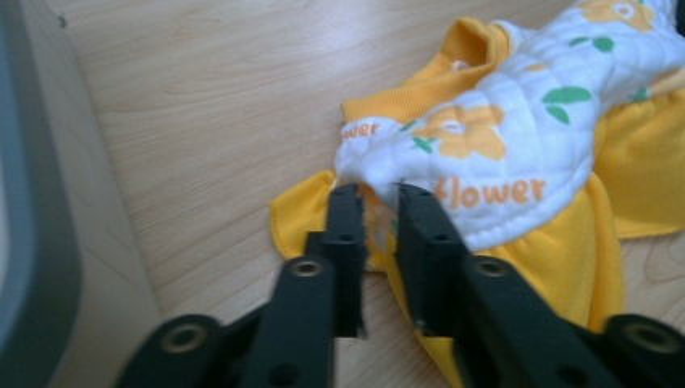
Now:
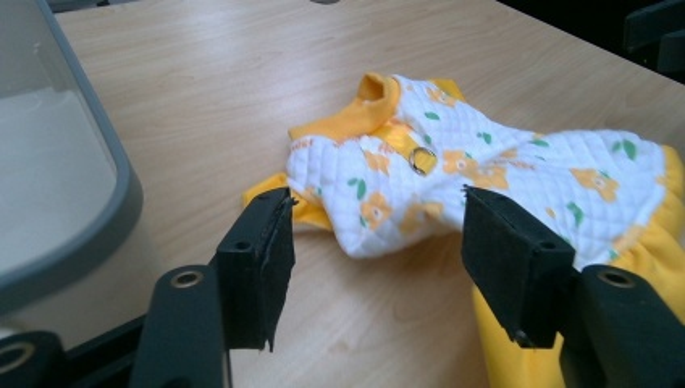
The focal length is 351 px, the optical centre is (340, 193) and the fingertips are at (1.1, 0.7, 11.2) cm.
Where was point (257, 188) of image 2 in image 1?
[291, 195]
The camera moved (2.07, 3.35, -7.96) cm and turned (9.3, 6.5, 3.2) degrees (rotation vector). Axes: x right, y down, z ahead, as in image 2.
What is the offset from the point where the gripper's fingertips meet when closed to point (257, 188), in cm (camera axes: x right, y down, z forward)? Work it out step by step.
Match in image 1: (291, 195)
Lens distortion: small
Corrected for the turn = (291, 195) rotated by (-9.3, -6.5, -3.2) degrees = (250, 257)
Disparity in y = 257 - 188 = 69 px
Pixels from centre = 257 - 193 = 64 px
Depth = (focal length · move down - pixels from centre · move ahead) / disparity = (351 · 3.35 - 64 · (-7.96)) / 69 = (1175.85 - (-509.44)) / 69 = 1685.29 / 69 = 24.4 cm
Right of the camera = (x - centre x) · depth / focal length = (257 - 340) · 24.4 / 351 = -5.8 cm
Down from the camera = (y - centre y) · depth / focal length = (188 - 193) · 24.4 / 351 = -0.3 cm
From the fingertips = (right, down, depth) - fingertips = (-5.8, -0.3, 24.4) - (1.1, 0.7, 11.2) = (-6.9, -1.0, 13.2) cm
Between the fingers? no
